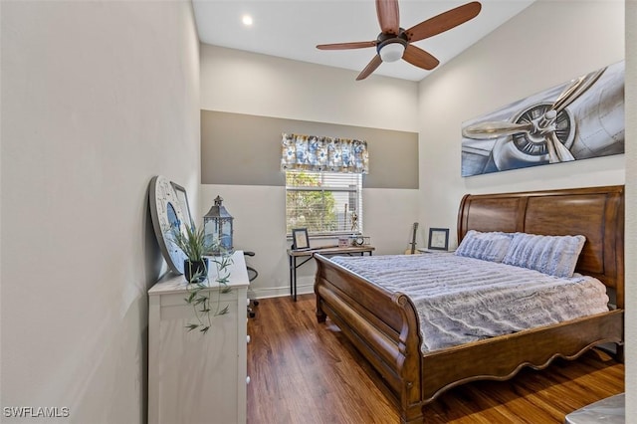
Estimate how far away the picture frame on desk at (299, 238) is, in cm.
392.0
